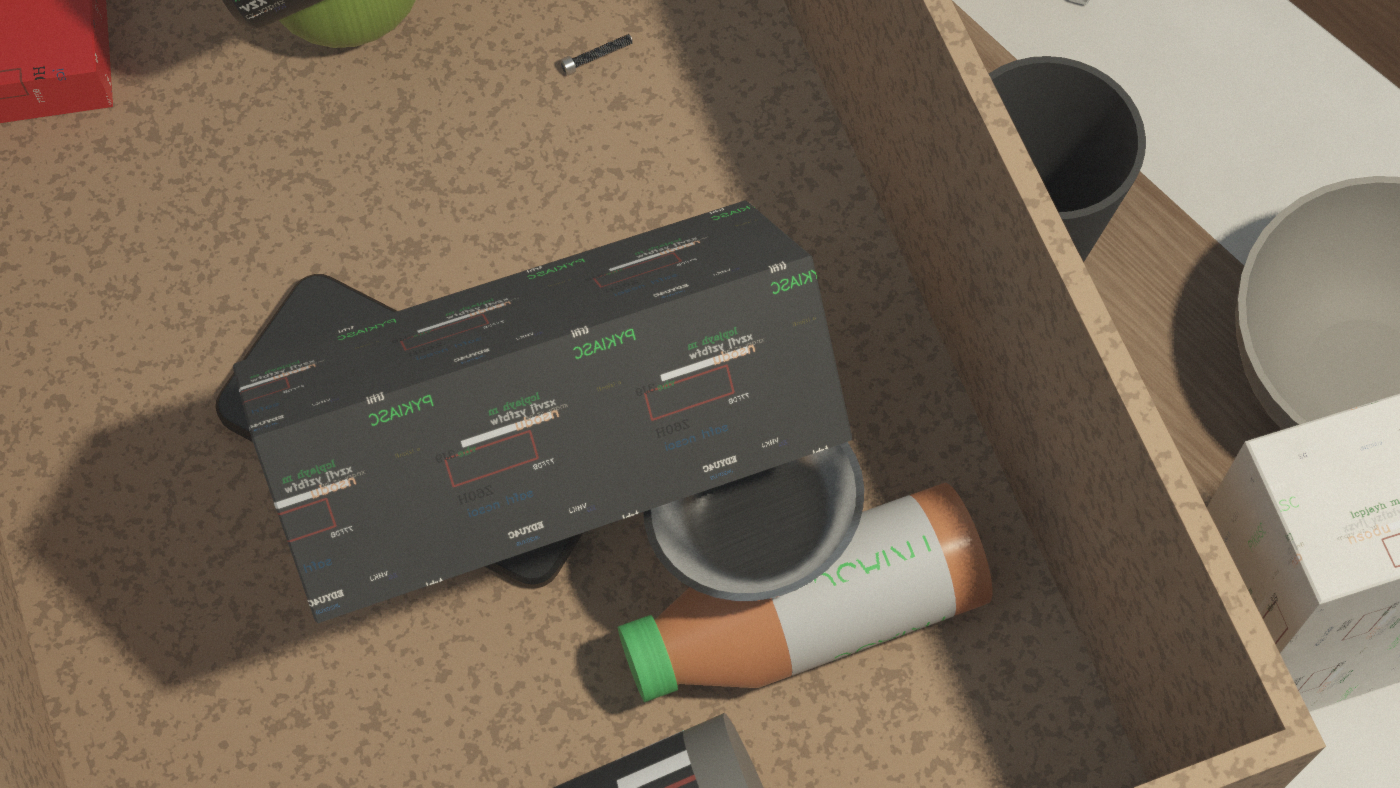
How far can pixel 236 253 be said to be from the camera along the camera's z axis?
0.916 m

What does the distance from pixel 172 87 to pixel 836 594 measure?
37.7cm

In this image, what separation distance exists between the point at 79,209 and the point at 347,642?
229mm

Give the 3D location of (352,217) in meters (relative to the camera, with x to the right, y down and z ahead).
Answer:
(-0.147, -0.075, 0.922)

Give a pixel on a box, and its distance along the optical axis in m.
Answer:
[542, 405], 0.732 m

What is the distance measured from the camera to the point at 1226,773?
2.147ft

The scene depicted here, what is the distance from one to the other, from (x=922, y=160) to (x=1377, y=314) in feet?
0.692

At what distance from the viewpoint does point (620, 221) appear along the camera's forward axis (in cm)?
92.1

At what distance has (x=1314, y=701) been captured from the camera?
81.9 cm

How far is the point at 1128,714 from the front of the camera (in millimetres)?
817

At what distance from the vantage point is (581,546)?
2.828 feet

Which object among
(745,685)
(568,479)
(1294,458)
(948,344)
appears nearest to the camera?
(1294,458)

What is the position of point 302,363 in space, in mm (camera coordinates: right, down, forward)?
(-138, -11, 758)

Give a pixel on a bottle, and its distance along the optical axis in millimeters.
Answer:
(828, 617), 803 millimeters

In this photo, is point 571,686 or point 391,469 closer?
point 391,469

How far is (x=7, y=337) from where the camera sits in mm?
900

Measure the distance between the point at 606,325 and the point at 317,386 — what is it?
0.100 meters

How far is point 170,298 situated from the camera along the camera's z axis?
2.977ft

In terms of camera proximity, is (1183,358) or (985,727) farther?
(1183,358)
